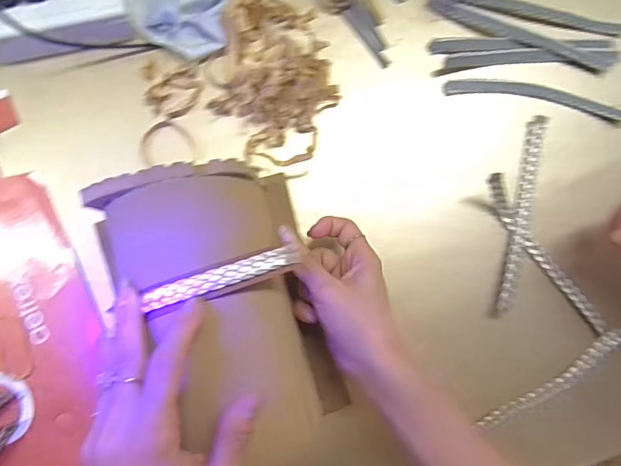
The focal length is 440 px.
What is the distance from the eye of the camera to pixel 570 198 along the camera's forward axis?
0.417 m

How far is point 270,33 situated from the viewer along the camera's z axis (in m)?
0.411

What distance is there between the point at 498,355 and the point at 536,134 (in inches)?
8.26

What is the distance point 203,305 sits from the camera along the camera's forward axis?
26.3cm

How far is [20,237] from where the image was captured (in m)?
0.365

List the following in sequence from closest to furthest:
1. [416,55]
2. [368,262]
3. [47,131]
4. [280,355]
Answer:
[280,355]
[368,262]
[47,131]
[416,55]

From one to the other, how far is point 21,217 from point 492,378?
16.94 inches

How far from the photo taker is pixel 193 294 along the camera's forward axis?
0.263 metres

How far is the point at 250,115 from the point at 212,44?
7.2 centimetres

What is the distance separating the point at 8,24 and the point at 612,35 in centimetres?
54.9

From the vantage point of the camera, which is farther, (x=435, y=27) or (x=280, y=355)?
(x=435, y=27)

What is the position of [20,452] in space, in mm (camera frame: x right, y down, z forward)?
(-228, 172, 349)

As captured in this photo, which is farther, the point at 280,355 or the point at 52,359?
the point at 52,359

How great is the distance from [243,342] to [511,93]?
349mm

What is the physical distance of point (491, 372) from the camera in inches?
15.44

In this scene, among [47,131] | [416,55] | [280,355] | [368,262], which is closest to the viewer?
[280,355]

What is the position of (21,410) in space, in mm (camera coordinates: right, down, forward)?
(-230, 141, 351)

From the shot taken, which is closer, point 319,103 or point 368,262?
point 368,262

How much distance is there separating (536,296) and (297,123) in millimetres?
267

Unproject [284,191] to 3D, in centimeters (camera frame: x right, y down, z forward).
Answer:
(-2.3, -3.7, 38.8)

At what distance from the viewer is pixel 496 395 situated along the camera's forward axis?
15.32 inches

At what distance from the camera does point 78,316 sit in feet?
1.198

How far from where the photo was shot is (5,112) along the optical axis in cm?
37.8
